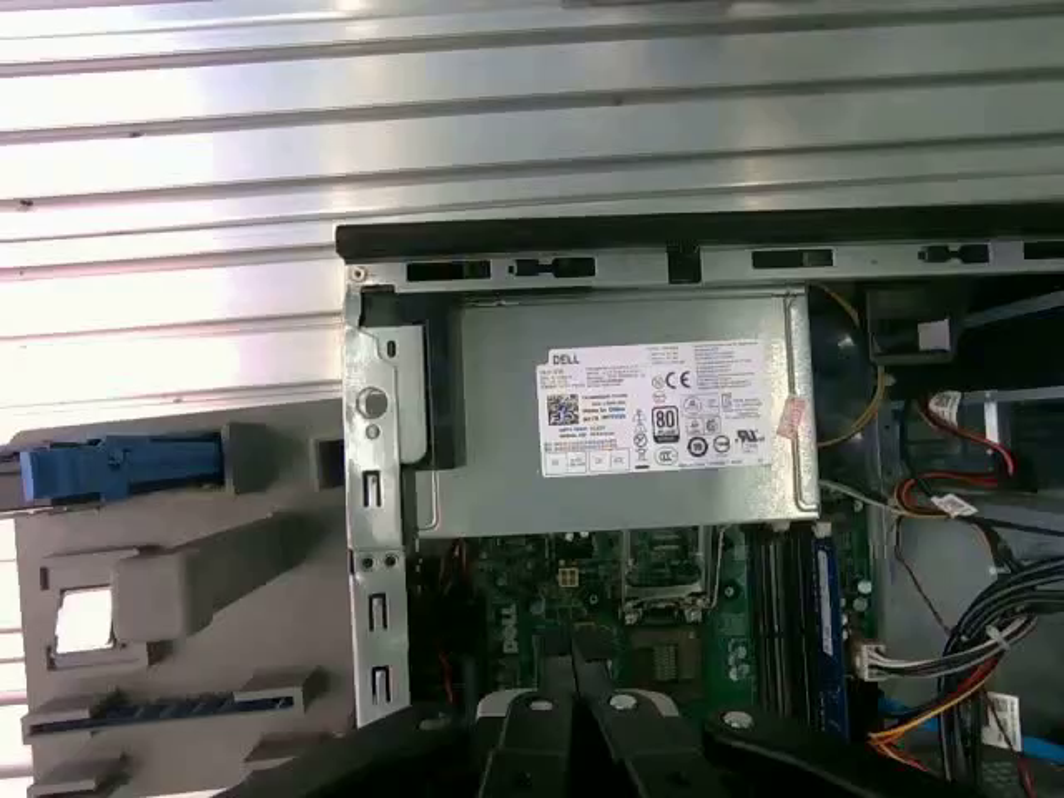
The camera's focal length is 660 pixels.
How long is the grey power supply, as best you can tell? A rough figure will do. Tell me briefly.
My estimate is 12 cm.
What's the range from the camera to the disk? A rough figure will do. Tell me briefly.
25 cm from the camera.
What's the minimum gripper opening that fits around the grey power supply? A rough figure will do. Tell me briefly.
It measures about 8 cm.
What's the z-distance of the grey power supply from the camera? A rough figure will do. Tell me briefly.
Looks like 22 cm.
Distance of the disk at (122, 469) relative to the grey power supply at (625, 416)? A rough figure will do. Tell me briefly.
I'd say 19 cm.
